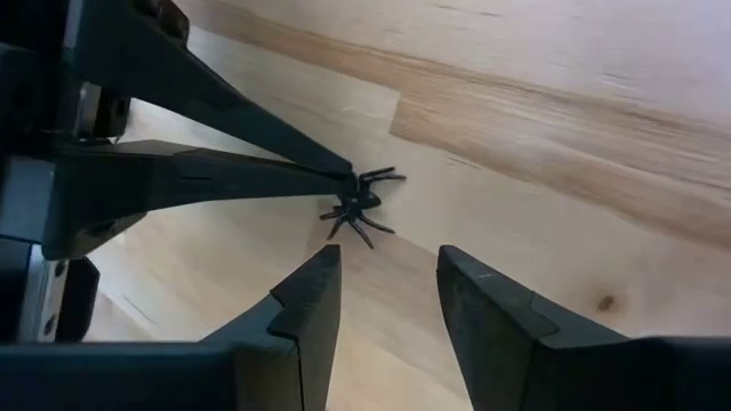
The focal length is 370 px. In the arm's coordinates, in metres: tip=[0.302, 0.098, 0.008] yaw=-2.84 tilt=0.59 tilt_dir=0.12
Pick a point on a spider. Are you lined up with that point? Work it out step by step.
Spider: at (360, 203)
Spot straight below the gripper: (421, 250)
Offset right in the picture ≈ -0.022 m
Offset up in the picture ≈ 0.013 m
Picture right, in the arm's axes = (cos(yaw), sin(yaw)) = (cos(-2.84), sin(-2.84)) = (-0.955, -0.297)
Picture up, in the arm's axes = (-sin(yaw), cos(yaw)) = (0.297, -0.955)
Move = offset right · picture right + offset up · picture up = -0.022 · (-0.955, -0.297) + 0.013 · (0.297, -0.955) = (0.025, -0.006) m
Target = tip + move = (0.302, 0.098) + (0.025, -0.006) = (0.327, 0.092) m
Distance to move = √(0.025² + (-0.006)²) = 0.026 m
Lined up (within 0.02 m)? 0.026 ≥ 0.02, so no
